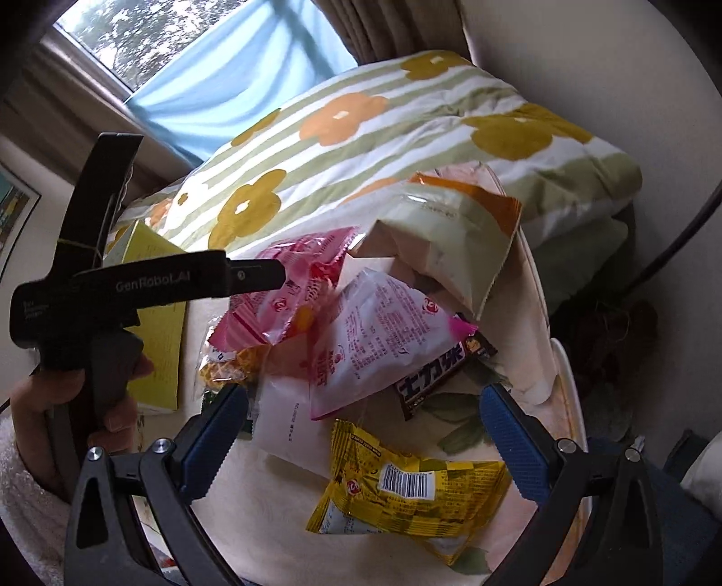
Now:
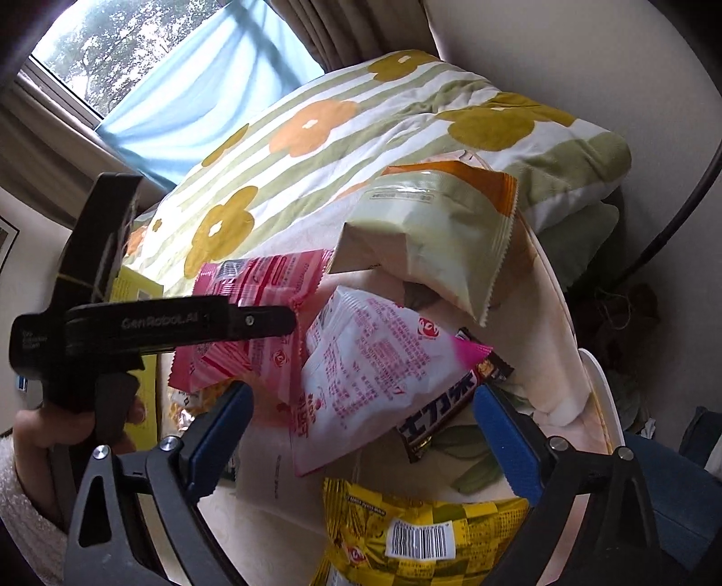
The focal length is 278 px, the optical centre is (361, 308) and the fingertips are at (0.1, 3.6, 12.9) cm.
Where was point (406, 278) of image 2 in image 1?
[420, 272]
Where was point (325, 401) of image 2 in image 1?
[344, 356]
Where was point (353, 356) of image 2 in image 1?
[371, 321]
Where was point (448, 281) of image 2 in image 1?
[457, 283]
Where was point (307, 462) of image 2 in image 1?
[323, 407]
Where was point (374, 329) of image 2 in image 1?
[389, 302]
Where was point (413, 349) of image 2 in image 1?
[417, 320]
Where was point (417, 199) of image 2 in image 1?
[442, 214]
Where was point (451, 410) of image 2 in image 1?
[442, 376]
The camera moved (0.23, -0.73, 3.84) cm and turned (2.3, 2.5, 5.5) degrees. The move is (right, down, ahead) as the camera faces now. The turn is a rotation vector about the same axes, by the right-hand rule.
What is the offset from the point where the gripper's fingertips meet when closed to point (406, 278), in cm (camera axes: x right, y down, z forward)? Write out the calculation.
Same point in image 1: (420, 272)
Lens distortion: small
Without the rotation = (420, 272) rotated by (-2.3, -2.5, -5.5) degrees = (404, 279)
Parallax in x = 404 − 406 = -2 px, too small to triangulate
Estimated depth ≈ 17.1 cm
Right of the camera = (x − centre x) × depth ÷ focal length = (406 − 361) × 17.1 ÷ 278 = 2.8 cm
Down from the camera = (y − centre y) × depth ÷ focal length = (278 − 308) × 17.1 ÷ 278 = -1.8 cm
Offset = (right, down, depth) − fingertips = (2.8, -1.8, 17.1) − (0.1, 3.6, 12.9) = (2.7, -5.4, 4.2) cm
Between the fingers? no
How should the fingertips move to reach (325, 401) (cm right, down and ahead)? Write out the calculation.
Same point in image 1: (344, 356)
Lens distortion: too large to triangulate
Estimated depth ≈ 12.7 cm
Right of the camera ≈ -1.7 cm
Down from the camera ≈ 4.5 cm
Offset = (right, down, depth) − fingertips = (-1.7, 4.5, 12.7) − (0.1, 3.6, 12.9) = (-1.8, 0.9, -0.2) cm
Between the fingers? yes
